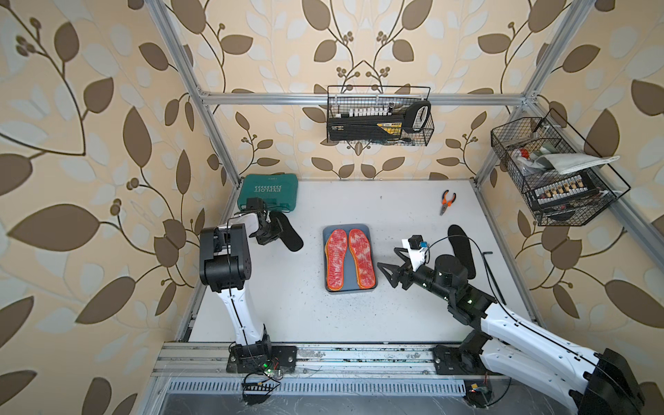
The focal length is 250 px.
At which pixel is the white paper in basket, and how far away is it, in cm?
(563, 163), 65.3 cm
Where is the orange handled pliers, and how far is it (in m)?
(445, 203), 1.128 m
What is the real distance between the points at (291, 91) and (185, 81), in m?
0.35
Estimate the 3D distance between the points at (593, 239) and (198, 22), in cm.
131.3
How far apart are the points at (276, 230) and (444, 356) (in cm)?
67.1
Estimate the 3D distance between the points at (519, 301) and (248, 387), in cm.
91.1
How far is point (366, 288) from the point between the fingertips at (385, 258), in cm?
17.9
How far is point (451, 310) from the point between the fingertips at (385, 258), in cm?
22.3
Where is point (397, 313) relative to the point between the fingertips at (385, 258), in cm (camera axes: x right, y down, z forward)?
5.4, 20.0, 8.4
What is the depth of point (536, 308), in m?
0.90
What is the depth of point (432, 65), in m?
0.86
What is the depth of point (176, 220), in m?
0.84
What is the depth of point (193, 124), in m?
0.94
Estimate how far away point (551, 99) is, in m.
0.84
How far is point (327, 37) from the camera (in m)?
0.79
